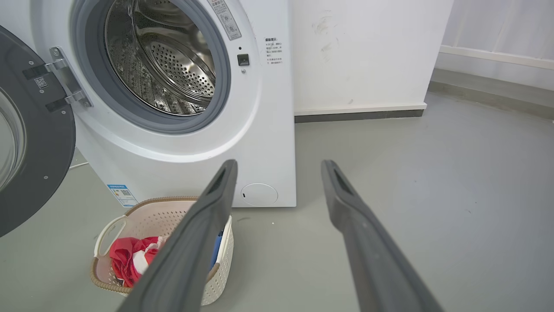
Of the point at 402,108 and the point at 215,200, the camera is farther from the point at 402,108.
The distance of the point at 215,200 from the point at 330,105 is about 42.4 inches.
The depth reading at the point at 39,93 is 16.7 inches.
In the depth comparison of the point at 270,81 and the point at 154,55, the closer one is the point at 270,81.
